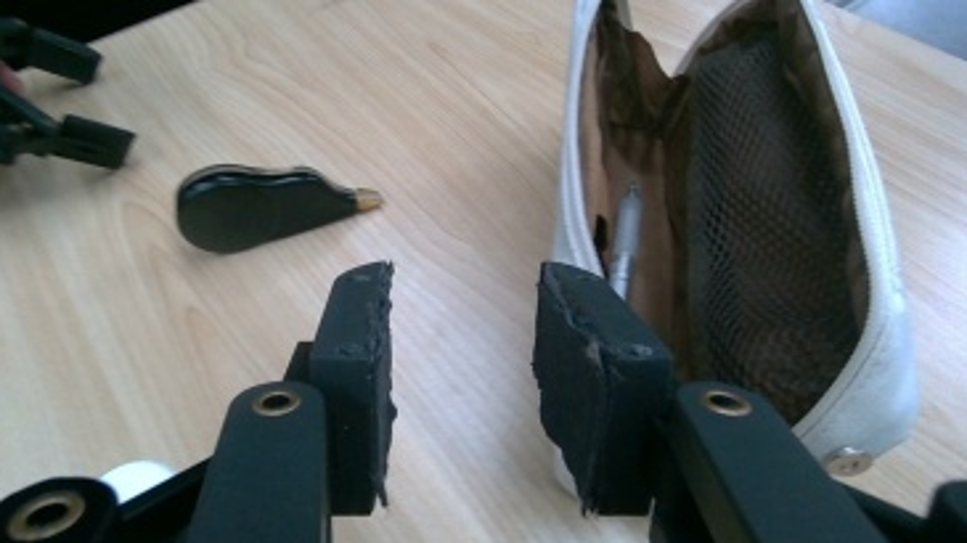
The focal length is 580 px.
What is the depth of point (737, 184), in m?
0.219
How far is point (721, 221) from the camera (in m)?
0.223
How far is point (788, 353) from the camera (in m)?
0.166
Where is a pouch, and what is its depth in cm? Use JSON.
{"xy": [766, 279], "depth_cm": 19.6}
